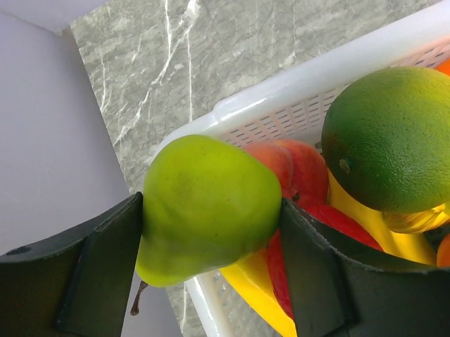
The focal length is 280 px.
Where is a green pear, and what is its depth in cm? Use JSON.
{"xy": [203, 203], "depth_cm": 12.1}
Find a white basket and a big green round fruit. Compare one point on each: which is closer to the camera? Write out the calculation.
White basket: pixel (316, 74), depth ≈ 14.6 cm
Big green round fruit: pixel (394, 140), depth ≈ 11.7 cm
Depths: 11.7 < 14.6
Closer to the camera: big green round fruit
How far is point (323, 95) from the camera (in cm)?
15.8
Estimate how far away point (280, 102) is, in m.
0.157
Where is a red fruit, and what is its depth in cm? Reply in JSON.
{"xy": [295, 168], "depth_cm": 18.9}
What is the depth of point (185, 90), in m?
0.272
